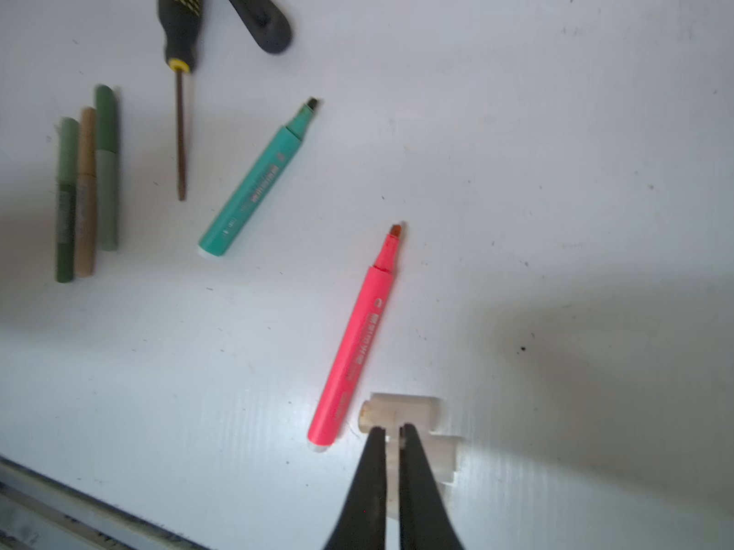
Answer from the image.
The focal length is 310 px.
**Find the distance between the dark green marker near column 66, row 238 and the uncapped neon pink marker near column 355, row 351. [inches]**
10.7 in

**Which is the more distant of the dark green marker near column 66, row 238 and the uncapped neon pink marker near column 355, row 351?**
the dark green marker

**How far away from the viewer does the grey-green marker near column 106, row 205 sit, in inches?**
10.3 in

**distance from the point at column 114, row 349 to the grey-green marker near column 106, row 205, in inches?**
4.2 in

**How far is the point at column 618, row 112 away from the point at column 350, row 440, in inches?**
8.3 in

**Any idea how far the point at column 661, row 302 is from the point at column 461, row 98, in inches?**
5.4 in

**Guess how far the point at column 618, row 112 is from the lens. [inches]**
5.5 in

